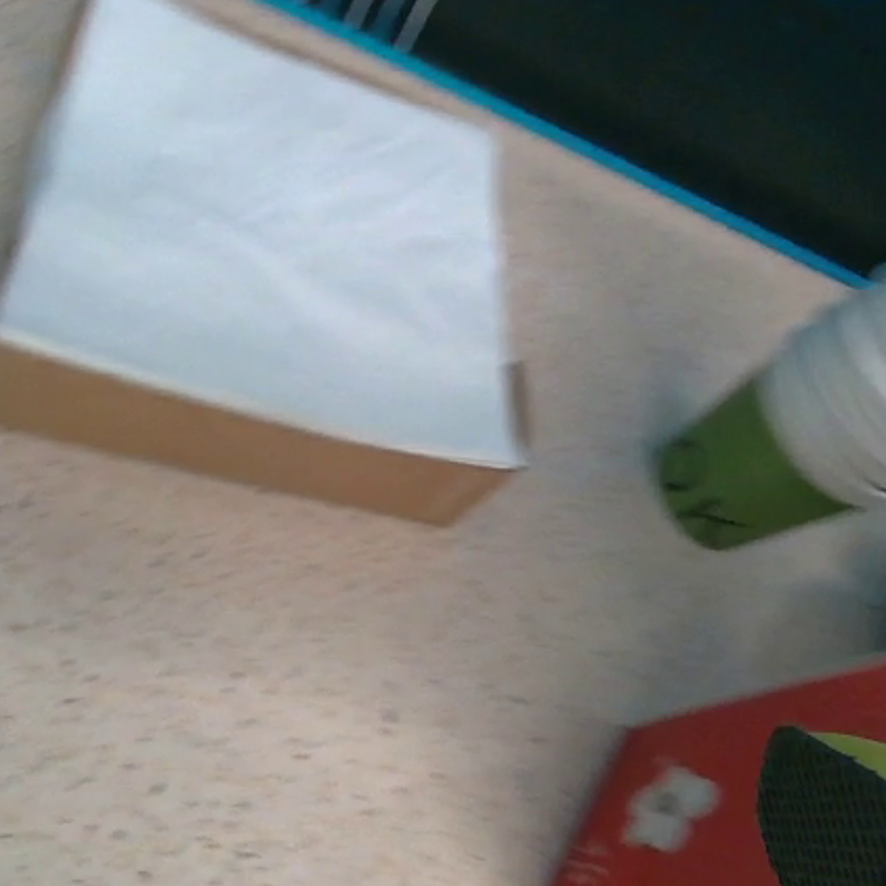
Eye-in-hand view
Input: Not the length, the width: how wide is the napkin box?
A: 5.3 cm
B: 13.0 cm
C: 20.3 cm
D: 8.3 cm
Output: C
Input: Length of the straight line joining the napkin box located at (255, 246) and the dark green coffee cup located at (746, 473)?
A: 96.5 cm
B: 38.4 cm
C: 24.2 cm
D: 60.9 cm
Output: C
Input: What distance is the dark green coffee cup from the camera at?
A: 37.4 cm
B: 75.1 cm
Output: A
